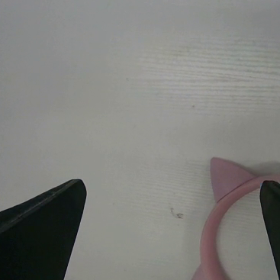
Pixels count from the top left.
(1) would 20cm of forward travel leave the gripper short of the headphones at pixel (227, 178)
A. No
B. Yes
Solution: A
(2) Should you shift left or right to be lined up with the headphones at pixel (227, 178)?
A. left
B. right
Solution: B
